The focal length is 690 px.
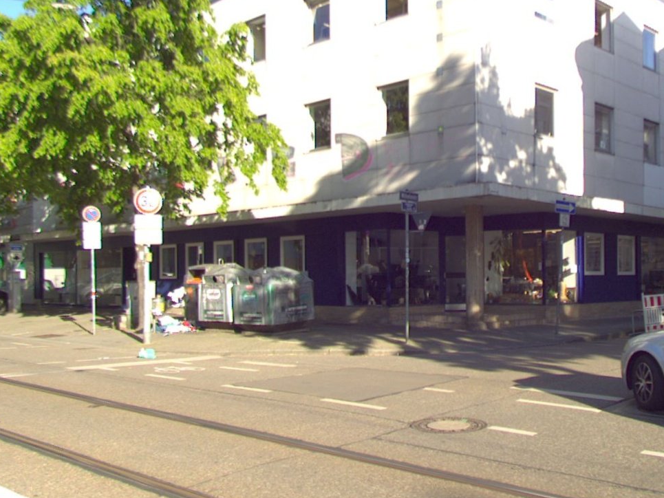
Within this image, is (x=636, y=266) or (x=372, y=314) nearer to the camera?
(x=372, y=314)

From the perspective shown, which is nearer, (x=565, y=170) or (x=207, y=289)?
(x=207, y=289)

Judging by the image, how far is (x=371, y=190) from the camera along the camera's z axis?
19.8 m

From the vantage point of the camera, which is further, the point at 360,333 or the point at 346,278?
the point at 346,278

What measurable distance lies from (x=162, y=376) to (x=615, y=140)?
16759 millimetres

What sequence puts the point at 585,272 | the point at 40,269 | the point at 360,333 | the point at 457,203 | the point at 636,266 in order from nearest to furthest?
the point at 457,203, the point at 360,333, the point at 585,272, the point at 636,266, the point at 40,269

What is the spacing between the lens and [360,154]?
20.1m

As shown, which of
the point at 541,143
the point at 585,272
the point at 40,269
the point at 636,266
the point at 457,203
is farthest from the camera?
the point at 40,269

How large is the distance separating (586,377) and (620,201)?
13.6 m

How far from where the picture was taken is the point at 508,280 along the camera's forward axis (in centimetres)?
2125

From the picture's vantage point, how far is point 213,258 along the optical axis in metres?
25.4

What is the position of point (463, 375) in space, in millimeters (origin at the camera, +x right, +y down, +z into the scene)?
(2006, 1873, 10253)

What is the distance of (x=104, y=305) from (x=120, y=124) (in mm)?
15241

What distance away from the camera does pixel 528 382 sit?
9385 mm

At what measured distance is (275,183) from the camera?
740 inches

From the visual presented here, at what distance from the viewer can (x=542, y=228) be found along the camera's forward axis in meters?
19.1

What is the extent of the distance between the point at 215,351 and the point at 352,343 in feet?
9.68

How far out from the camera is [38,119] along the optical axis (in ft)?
57.9

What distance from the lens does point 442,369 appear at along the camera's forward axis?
11281 millimetres

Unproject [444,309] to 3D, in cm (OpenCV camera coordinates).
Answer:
(340, 177, 2038)

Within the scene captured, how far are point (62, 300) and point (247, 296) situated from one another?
22179 millimetres

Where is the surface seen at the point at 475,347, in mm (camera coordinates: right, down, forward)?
(3212, 2133, 15047)

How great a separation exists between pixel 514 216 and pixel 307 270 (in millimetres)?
6639
